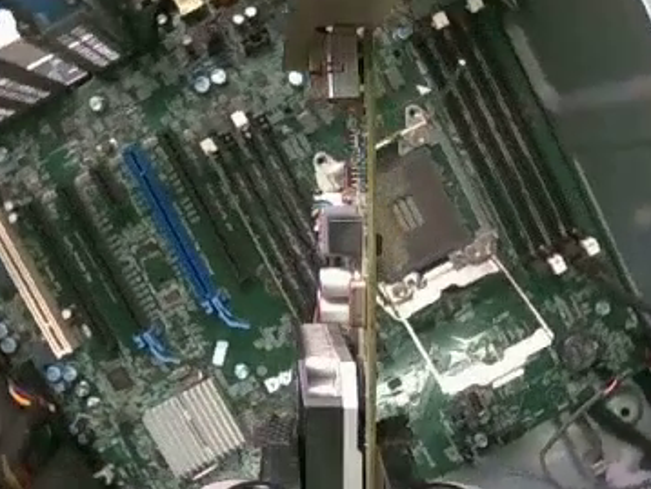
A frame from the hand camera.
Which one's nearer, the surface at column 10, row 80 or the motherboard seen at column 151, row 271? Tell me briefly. The surface at column 10, row 80, I think.
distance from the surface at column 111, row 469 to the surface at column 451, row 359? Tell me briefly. About 20.0 centimeters.
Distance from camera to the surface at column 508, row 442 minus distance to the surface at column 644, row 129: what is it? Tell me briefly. About 10.6 centimeters.
